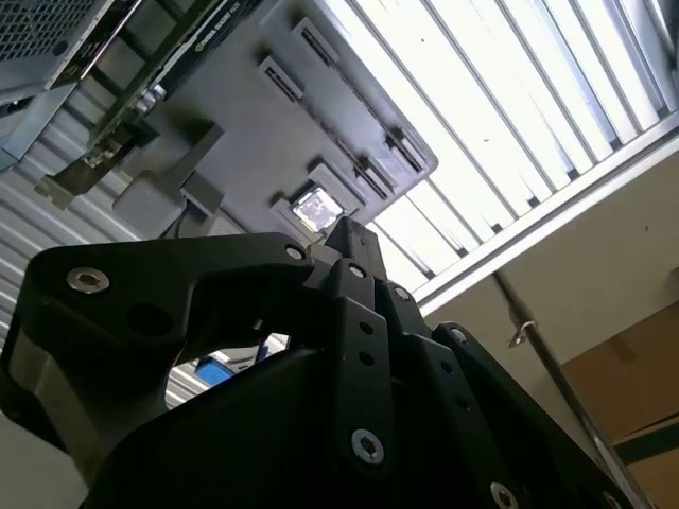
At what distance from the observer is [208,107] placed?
33.0cm

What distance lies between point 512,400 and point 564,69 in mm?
323

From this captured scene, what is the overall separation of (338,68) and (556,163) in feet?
0.681

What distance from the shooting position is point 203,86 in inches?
12.65

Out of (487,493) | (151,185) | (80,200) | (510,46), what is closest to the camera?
(487,493)

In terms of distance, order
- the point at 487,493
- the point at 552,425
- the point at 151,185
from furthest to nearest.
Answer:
the point at 151,185 → the point at 552,425 → the point at 487,493

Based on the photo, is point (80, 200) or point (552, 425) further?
point (80, 200)

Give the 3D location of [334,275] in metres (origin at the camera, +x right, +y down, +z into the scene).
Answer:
(-0.001, 0.006, 0.115)

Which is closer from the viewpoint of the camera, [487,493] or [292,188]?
[487,493]

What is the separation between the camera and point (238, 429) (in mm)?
64

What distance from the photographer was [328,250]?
0.443 ft

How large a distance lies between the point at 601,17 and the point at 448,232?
0.202 m

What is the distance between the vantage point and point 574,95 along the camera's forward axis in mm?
337

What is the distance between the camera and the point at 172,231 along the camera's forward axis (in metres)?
0.310

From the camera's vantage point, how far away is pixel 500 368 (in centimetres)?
10.8

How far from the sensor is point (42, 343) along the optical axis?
0.217ft

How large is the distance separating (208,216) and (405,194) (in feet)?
0.563

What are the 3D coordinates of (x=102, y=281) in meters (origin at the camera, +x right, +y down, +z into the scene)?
(-0.041, 0.005, 0.072)

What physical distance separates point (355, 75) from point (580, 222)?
112.8 cm

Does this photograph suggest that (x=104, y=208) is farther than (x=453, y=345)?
Yes

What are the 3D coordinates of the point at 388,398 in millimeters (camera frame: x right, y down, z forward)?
(9, 26, 75)

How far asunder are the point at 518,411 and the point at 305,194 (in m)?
0.289

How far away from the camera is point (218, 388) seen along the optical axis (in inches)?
2.79
